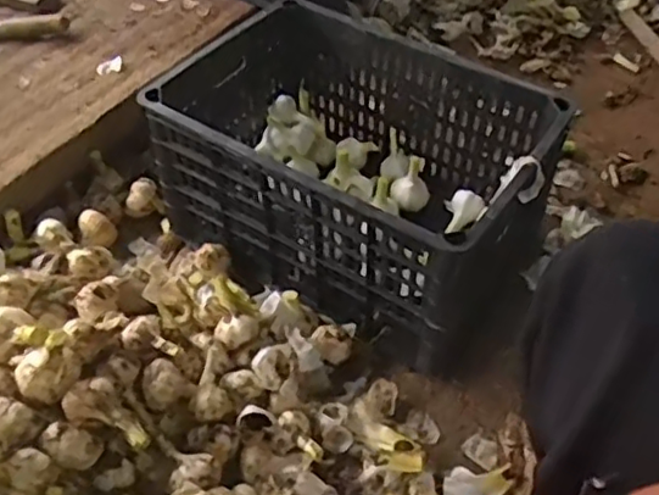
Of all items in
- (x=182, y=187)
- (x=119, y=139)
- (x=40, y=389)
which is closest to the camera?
(x=40, y=389)

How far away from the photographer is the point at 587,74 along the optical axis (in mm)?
1281

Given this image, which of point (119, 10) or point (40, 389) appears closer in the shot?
point (40, 389)

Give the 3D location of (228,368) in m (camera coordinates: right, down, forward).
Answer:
(-0.113, 0.137, 0.819)

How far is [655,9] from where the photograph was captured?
1.39 m

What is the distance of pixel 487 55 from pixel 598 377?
102.0cm

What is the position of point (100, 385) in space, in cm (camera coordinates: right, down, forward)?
(-21.9, 13.3, 70.4)

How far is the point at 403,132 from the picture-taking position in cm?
102.3

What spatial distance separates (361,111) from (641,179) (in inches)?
17.60

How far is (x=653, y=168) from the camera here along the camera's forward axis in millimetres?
1116

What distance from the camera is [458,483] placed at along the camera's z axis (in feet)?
2.45

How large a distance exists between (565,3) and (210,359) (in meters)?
1.03

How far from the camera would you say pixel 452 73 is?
90.6cm

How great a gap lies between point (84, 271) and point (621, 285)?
2.125ft

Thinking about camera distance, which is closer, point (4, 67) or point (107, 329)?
point (107, 329)

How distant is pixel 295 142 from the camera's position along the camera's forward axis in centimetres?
101.2

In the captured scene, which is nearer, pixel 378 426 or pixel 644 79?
pixel 378 426

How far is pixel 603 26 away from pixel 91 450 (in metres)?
1.21

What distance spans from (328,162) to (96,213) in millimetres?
323

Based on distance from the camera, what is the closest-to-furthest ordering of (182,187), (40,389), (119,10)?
1. (40,389)
2. (182,187)
3. (119,10)

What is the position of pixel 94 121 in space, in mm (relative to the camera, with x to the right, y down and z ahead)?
(-336, -181, 1048)

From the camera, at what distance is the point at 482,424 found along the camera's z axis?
80.6 centimetres

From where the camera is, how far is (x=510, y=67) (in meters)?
1.31
